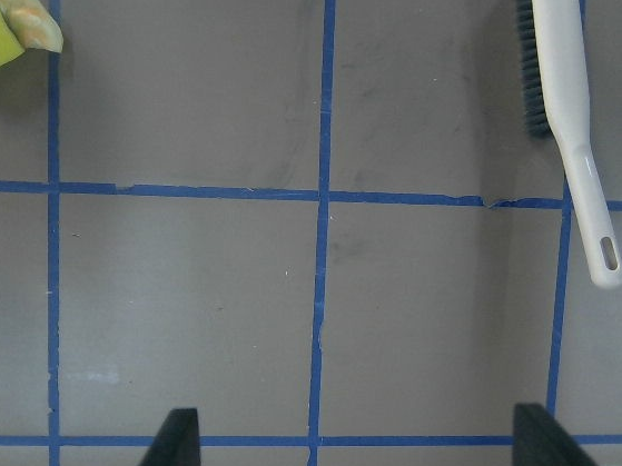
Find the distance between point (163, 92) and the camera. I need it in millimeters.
462 mm
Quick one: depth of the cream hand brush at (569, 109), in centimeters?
43.1 cm
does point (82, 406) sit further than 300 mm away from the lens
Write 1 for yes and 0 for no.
1
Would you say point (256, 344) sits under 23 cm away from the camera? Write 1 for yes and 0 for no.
0
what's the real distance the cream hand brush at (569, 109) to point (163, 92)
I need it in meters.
0.351 m
